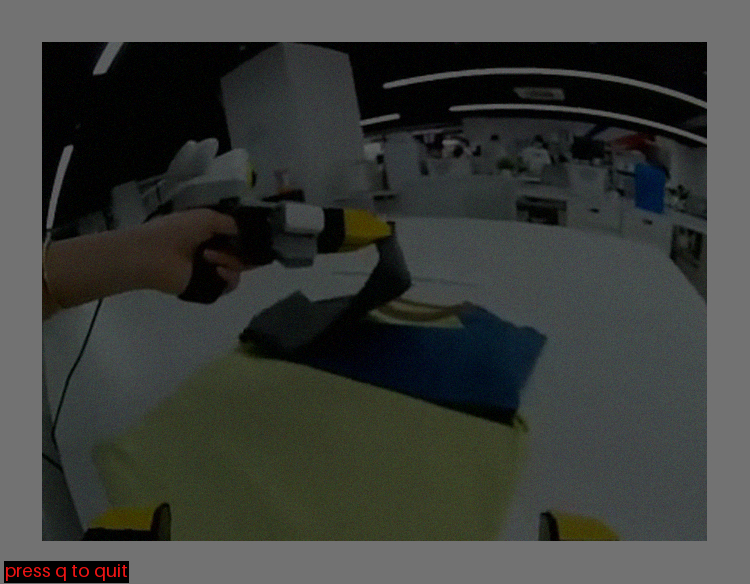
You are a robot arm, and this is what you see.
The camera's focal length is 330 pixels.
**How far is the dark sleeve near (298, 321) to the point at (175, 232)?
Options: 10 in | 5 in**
10 in

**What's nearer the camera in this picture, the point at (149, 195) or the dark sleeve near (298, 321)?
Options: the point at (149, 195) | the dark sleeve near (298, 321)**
the dark sleeve near (298, 321)

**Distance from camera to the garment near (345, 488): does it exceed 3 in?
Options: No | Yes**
Yes

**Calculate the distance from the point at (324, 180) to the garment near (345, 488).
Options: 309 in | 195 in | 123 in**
123 in

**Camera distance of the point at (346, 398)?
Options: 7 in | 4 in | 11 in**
11 in

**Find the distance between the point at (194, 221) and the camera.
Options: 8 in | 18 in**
8 in

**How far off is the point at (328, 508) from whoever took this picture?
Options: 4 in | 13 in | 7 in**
7 in

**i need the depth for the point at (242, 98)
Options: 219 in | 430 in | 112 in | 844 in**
112 in

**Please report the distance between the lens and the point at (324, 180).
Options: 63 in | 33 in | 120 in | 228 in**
120 in

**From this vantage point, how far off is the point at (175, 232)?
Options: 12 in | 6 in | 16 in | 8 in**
8 in

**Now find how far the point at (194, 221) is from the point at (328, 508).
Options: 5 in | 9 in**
9 in

